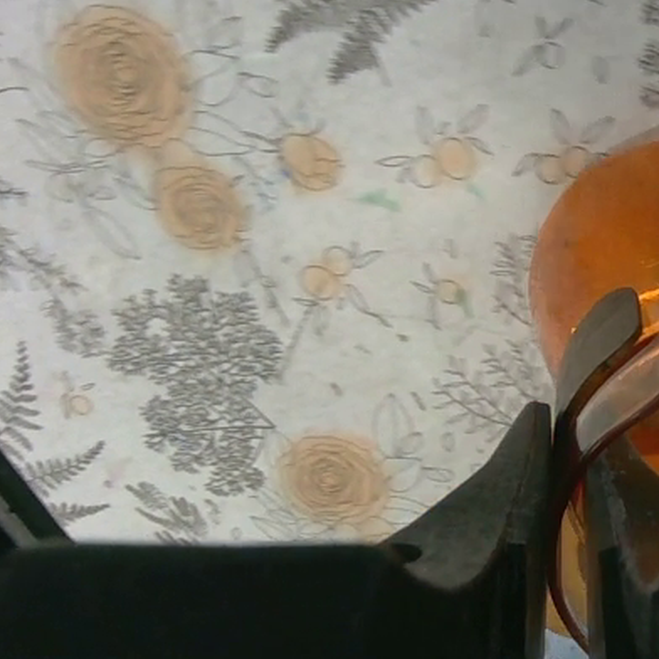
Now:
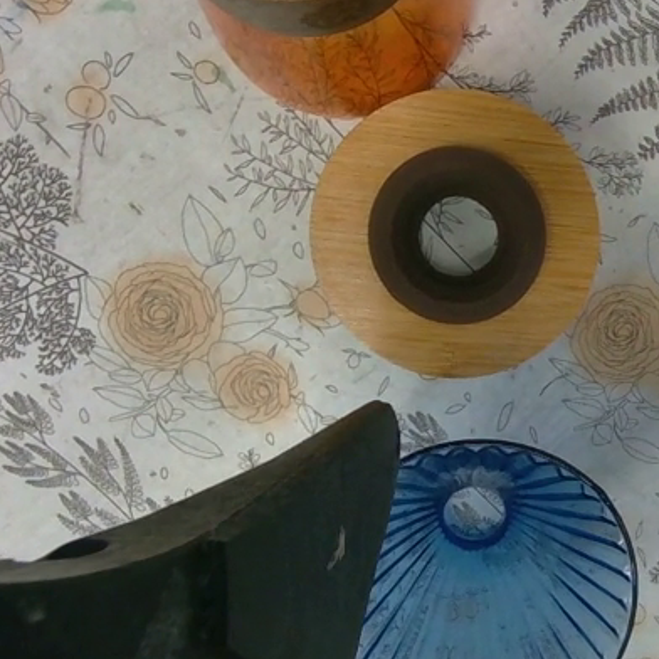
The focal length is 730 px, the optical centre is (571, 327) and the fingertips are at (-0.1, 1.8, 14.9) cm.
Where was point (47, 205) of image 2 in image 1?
[254, 361]
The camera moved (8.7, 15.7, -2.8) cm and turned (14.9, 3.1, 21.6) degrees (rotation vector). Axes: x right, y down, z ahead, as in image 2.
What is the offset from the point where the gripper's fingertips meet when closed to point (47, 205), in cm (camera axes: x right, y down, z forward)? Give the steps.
Same point in image 1: (254, 361)
Lens distortion: small
Without the rotation = (254, 361) rotated by (-14.9, -3.1, -21.6) degrees = (258, 694)
Disparity in y = 694 - 205 = 489 px
Pixels from centre = 694 - 327 = 367 px
Depth = (focal length * move down - pixels from centre * move ahead) / disparity = (730 * 15.7 - 367 * (-2.8)) / 489 = (11461 - (-1027.6)) / 489 = 12488.6 / 489 = 25.5 cm
Right of the camera ~ -18.5 cm
Down from the camera ~ -4.3 cm
From the fingertips = (right, down, depth) - fingertips = (-18.5, -4.3, 25.5) - (-0.1, 1.8, 14.9) = (-18.4, -6.1, 10.6) cm
Between the fingers? no
